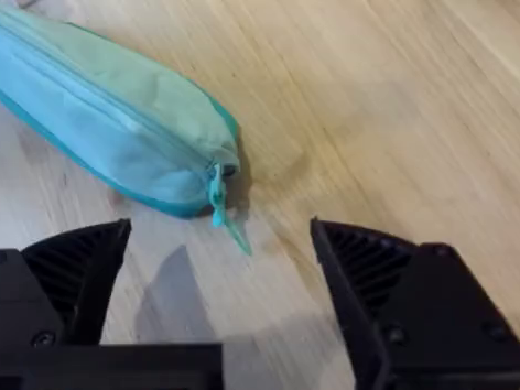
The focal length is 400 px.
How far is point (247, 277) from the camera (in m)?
0.260
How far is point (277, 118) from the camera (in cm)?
28.2
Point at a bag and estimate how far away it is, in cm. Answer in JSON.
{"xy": [118, 110], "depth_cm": 19.8}
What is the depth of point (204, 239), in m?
0.271
